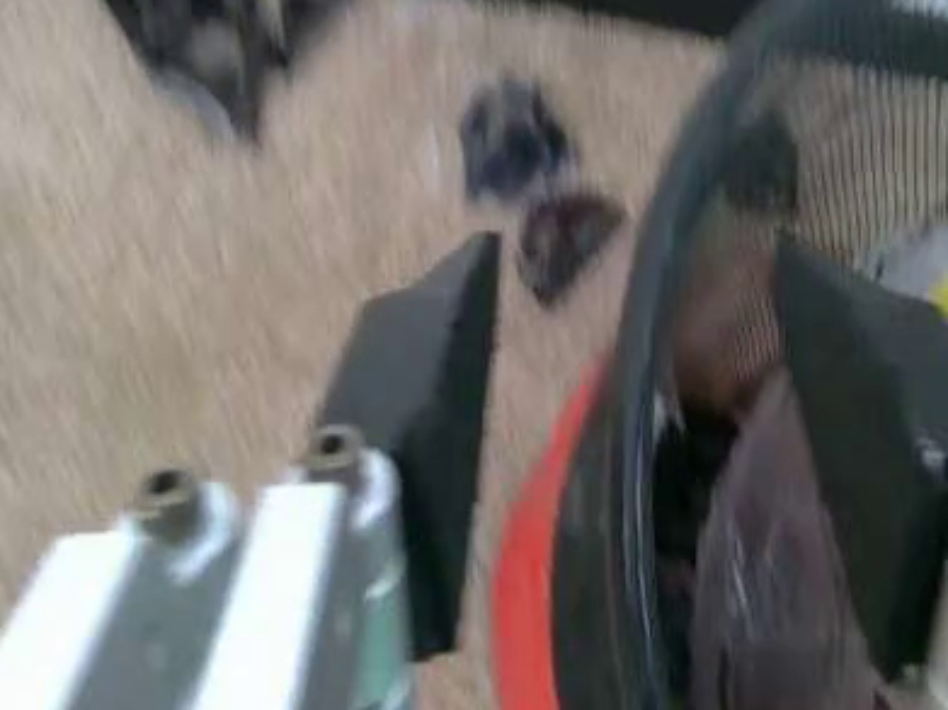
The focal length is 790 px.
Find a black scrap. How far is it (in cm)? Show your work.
Pixel: (570, 226)
Edge pixels: (522, 281), (595, 194)
Apparent size = √((595 − 522)² + (281 − 194)²) = 114 px
Actual size ≈ 6.1 cm
Distance = focal length × actual size ÷ apparent size = 790 × 6.1 ÷ 114 = 42.3 cm
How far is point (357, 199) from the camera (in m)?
0.413
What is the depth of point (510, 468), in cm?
40.5
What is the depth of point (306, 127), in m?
0.414
